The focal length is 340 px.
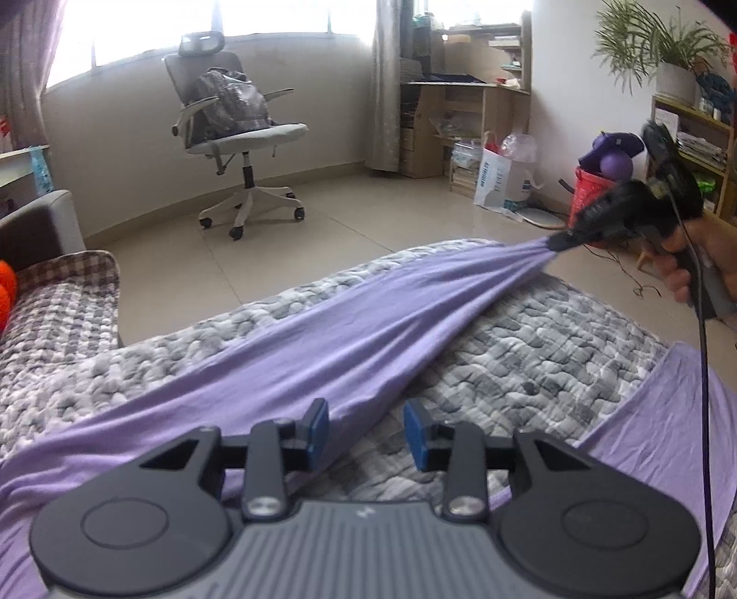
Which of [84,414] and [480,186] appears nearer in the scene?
[84,414]

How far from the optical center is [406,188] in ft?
6.799

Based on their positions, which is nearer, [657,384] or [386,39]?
[657,384]

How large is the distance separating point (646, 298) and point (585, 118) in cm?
100.6

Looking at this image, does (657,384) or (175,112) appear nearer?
(657,384)

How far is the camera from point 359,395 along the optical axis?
0.206 meters

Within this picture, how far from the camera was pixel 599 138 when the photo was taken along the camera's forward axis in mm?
1152

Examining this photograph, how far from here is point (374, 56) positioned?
1.822 m

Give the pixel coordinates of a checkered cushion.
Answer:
(60,300)

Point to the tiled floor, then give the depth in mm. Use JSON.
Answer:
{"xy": [369, 208], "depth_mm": 1762}

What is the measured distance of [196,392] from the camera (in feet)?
0.706

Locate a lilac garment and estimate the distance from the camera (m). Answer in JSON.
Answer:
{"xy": [350, 332], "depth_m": 0.261}

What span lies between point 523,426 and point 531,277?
0.656 ft

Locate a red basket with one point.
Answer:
[590,194]

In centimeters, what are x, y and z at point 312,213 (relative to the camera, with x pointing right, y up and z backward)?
(-27.4, 58.8, -172.2)

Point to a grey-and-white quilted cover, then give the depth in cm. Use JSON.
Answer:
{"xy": [530, 360], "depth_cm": 23.3}

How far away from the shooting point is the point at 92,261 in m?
0.485

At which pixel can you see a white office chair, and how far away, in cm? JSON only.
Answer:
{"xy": [235, 138], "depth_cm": 124.7}

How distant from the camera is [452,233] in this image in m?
1.487

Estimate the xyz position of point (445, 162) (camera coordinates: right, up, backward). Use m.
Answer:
(0.583, 1.191, -2.269)

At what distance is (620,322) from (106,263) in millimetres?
779

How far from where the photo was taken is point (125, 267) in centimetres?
134.6

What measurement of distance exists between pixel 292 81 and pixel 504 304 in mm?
2252
